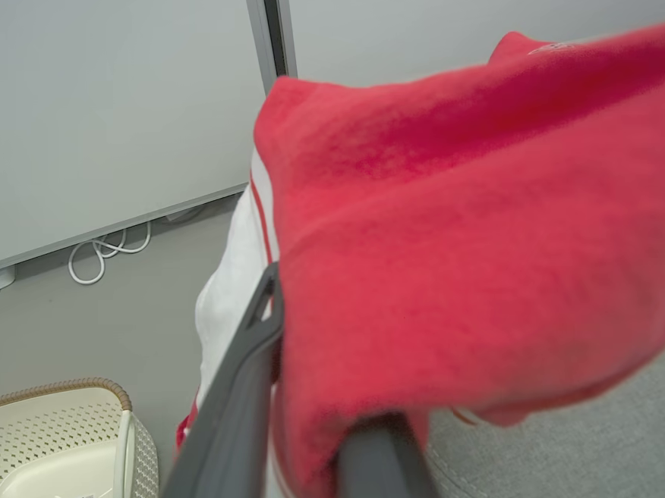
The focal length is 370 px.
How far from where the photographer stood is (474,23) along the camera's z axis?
0.82 m

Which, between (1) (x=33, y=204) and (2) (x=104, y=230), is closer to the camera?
(1) (x=33, y=204)

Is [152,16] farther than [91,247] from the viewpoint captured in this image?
No

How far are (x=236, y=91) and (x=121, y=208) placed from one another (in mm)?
356

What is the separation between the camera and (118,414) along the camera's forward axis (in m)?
0.47

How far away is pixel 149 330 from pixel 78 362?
0.14 meters

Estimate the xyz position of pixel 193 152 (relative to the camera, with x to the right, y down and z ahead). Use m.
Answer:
(-0.296, -0.204, 0.764)

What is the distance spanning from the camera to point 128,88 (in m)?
0.64

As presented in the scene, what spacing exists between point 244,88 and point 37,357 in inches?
25.88

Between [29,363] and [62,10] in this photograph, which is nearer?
[62,10]

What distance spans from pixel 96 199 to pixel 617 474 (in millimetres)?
876

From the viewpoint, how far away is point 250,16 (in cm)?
64.9

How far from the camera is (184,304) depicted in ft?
2.35

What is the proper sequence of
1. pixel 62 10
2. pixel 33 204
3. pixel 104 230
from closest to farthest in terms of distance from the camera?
1. pixel 62 10
2. pixel 33 204
3. pixel 104 230

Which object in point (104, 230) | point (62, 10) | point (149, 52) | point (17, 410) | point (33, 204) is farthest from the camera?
point (104, 230)

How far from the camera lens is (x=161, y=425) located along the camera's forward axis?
547mm

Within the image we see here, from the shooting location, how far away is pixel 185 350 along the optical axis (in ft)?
2.10

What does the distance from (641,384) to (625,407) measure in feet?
0.06

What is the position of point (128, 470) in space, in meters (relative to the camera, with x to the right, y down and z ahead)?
(-0.215, 0.234, 0.364)

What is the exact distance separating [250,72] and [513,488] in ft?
2.44

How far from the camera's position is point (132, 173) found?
738mm

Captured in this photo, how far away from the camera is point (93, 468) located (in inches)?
19.40

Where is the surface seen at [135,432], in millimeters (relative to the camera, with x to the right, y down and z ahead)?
(-224, 210, 396)
